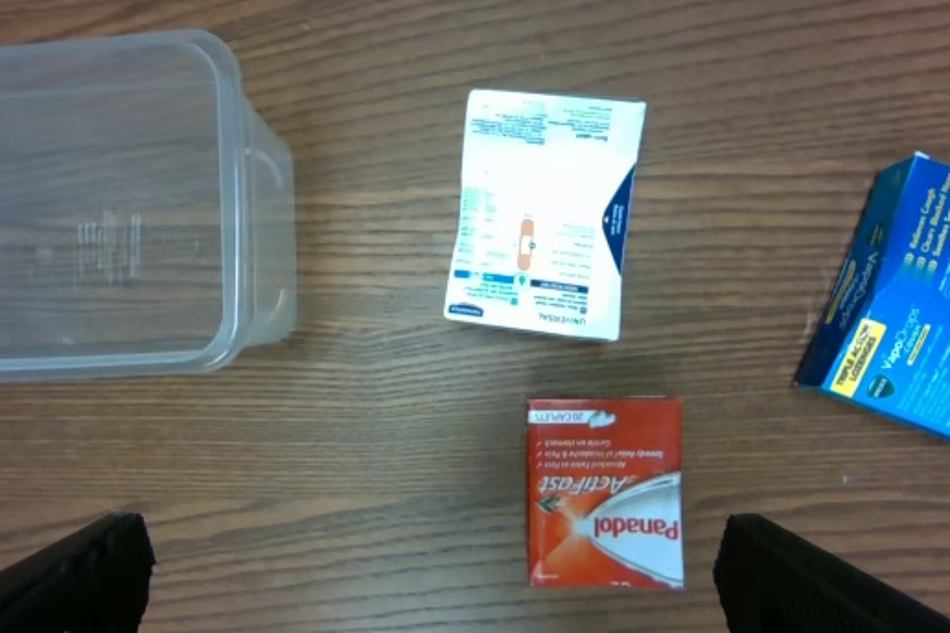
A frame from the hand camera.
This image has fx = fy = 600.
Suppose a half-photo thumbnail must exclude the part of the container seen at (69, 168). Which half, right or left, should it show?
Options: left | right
right
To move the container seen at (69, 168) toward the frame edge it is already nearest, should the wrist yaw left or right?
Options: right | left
right
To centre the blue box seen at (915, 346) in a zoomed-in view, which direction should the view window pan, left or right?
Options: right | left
right
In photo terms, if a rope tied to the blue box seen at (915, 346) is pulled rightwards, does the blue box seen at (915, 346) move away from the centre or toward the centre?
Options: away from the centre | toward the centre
away from the centre
